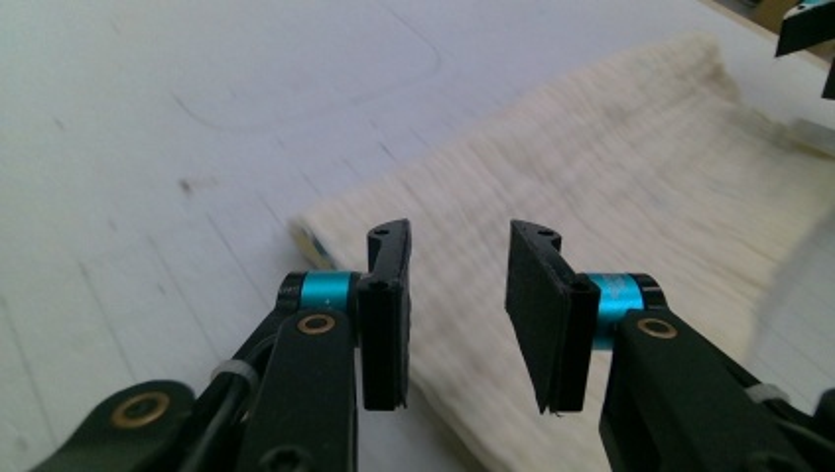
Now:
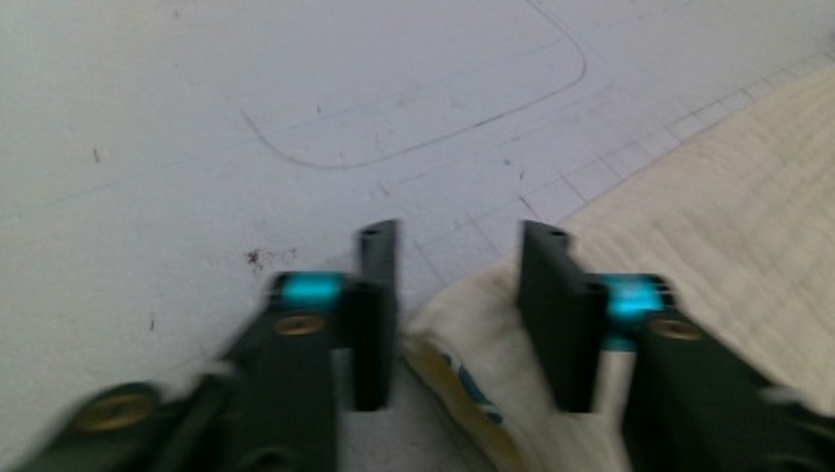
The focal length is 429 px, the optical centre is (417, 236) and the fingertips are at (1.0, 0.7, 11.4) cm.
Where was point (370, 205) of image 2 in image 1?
[271, 152]
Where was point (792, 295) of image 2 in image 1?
[560, 198]
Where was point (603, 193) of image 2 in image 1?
[442, 141]
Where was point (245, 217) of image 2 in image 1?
[178, 163]
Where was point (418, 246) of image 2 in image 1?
[306, 177]
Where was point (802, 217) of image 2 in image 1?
[575, 148]
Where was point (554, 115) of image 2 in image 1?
[411, 93]
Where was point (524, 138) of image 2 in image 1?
[387, 108]
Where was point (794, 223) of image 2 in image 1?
[568, 151]
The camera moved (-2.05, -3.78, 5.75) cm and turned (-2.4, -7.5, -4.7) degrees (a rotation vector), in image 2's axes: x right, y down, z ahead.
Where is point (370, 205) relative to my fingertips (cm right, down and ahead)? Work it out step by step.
Match in image 1: (271, 152)
Lens distortion: small
Without the rotation = (271, 152) rotated by (2.4, 7.5, 4.7) degrees = (338, 127)
Parallax in y = 127 − 205 = -78 px
Pixels from centre = 127 − 236 = -109 px
Depth = (focal length × move down − pixels from centre × move ahead) / parallax = (429 × (-3.78) − (-109) × 5.75) / (-78) = (-1621.62 − (-626.75)) / (-78) = -994.87 / (-78) = 12.8 cm
Right of the camera = (x − centre x) × depth / focal length = (370 − 417) × 12.8 / 429 = -1.4 cm
Down from the camera = (y − centre y) × depth / focal length = (205 − 236) × 12.8 / 429 = -0.9 cm
Offset = (right, down, depth) − fingertips = (-1.4, -0.9, 12.8) − (1.0, 0.7, 11.4) = (-2.4, -1.6, 1.4) cm
Between the fingers? no
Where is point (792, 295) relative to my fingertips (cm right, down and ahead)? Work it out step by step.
Match in image 1: (560, 198)
Lens distortion: small
Without the rotation = (560, 198) rotated by (2.4, 7.5, 4.7) degrees = (630, 192)
Parallax in x = 630 − 792 = -162 px
Pixels from centre = 630 − 417 = 213 px
Depth = (focal length × move right − pixels from centre × move ahead) / parallax = (429 × (-2.05) − 213 × 5.75) / (-162) = (-879.45 − 1224.75) / (-162) = -2104.2 / (-162) = 13.0 cm
Right of the camera = (x − centre x) × depth / focal length = (792 − 417) × 13.0 / 429 = 11.4 cm
Down from the camera = (y − centre y) × depth / focal length = (295 − 236) × 13.0 / 429 = 1.8 cm
Offset = (right, down, depth) − fingertips = (11.4, 1.8, 13.0) − (1.0, 0.7, 11.4) = (10.4, 1.1, 1.6) cm
Between the fingers? no
